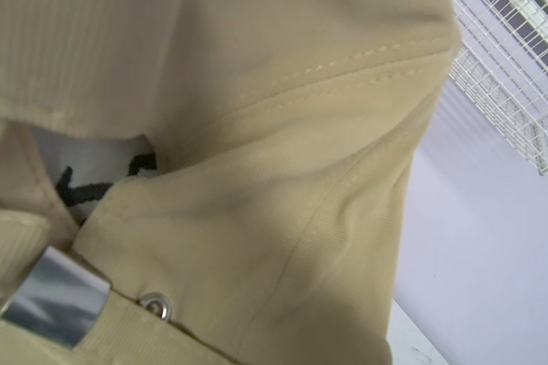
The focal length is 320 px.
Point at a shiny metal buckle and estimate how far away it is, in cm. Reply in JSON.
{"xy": [54, 301], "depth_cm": 8.7}
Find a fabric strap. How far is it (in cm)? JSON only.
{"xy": [171, 358], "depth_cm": 9.5}
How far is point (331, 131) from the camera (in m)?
0.113
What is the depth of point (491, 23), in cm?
37.5
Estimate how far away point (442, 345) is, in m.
0.615
